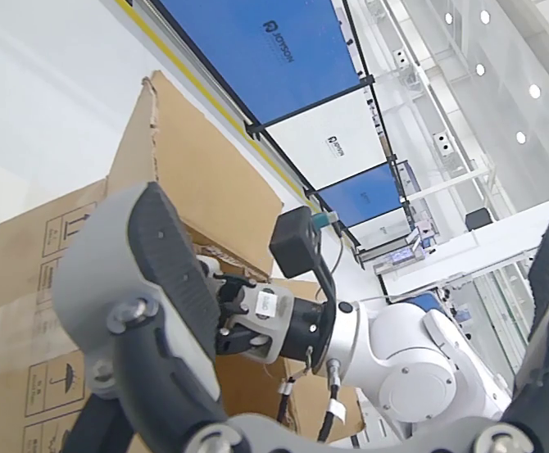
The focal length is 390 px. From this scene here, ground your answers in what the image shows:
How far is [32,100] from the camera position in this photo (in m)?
1.41

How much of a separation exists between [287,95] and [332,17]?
0.75 metres

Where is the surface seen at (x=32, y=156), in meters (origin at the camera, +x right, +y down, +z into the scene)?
(-0.738, -0.217, 1.340)

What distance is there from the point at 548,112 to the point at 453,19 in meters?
2.89

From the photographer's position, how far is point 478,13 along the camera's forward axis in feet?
22.83

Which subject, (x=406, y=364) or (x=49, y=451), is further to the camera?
(x=406, y=364)

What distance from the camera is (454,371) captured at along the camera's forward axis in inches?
14.31

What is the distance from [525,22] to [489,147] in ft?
7.88

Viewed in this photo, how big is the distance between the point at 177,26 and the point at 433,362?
2.61m

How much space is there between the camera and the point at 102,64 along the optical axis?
72.33 inches

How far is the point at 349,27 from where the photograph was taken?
261.0cm

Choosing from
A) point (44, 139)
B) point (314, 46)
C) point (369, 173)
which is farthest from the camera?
point (369, 173)

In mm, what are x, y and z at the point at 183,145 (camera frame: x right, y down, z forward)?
(-91, -83, 418)

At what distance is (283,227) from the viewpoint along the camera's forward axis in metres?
0.34

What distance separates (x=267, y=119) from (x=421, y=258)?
424.9 cm

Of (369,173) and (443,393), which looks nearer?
(443,393)

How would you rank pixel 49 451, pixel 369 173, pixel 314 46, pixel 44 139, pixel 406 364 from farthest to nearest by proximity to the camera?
pixel 369 173, pixel 314 46, pixel 44 139, pixel 406 364, pixel 49 451

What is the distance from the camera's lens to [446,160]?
6.59 m

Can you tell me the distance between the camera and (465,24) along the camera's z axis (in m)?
7.17

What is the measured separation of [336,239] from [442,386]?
4915mm

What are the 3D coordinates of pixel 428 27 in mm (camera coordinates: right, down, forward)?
(3207, -4250, 7560)

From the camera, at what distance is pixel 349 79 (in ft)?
10.01

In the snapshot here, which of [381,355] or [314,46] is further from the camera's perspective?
[314,46]
